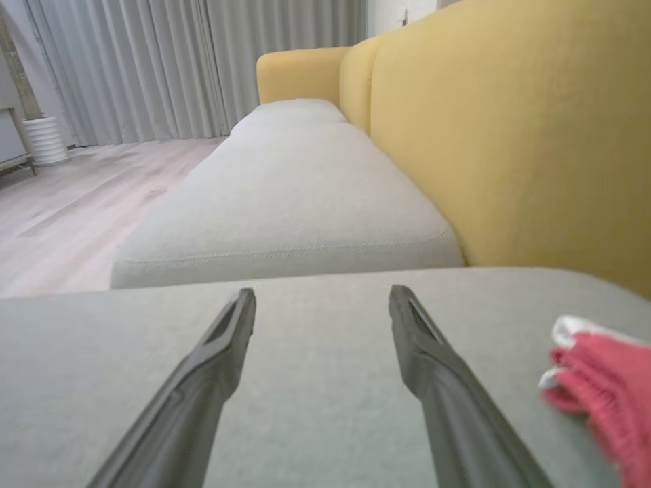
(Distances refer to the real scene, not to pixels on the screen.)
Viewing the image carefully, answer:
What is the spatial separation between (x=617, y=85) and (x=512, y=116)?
0.353ft

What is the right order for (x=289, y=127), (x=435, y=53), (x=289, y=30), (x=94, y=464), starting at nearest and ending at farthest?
(x=94, y=464), (x=435, y=53), (x=289, y=127), (x=289, y=30)

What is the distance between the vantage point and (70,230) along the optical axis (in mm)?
1469

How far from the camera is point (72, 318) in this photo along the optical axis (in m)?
0.29

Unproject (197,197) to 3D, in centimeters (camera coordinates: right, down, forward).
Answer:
(-23.9, -8.6, 62.8)

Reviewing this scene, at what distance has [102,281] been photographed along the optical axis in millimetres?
1056

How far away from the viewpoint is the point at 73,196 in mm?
1918

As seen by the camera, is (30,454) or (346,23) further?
(346,23)

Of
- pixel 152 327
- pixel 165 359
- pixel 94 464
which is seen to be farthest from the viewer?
pixel 152 327

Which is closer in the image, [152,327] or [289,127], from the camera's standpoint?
[152,327]

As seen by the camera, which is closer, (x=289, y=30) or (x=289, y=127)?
(x=289, y=127)

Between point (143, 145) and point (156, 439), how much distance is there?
3.79 m

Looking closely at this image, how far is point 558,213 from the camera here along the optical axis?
0.44m

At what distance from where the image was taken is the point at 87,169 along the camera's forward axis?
253.5 centimetres

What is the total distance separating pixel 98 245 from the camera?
1.31 meters

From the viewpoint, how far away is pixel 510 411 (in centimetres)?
19.0

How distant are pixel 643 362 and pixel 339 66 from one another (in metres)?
2.66

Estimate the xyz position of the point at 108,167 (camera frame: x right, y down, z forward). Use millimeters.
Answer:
(-1633, -573, 2501)

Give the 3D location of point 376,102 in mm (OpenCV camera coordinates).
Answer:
(190, -526, 1290)

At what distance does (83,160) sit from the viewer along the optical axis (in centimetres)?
281.9

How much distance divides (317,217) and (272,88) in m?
2.34

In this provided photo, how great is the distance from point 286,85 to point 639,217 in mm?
2481

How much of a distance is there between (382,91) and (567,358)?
1.17 m
